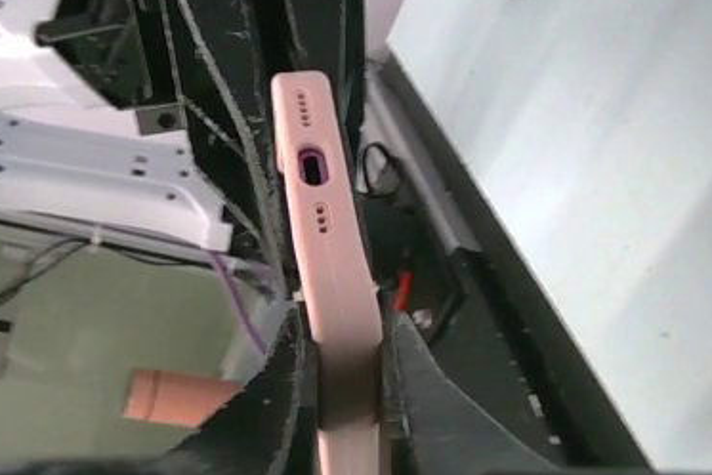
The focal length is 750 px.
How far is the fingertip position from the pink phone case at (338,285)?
0.027 m.
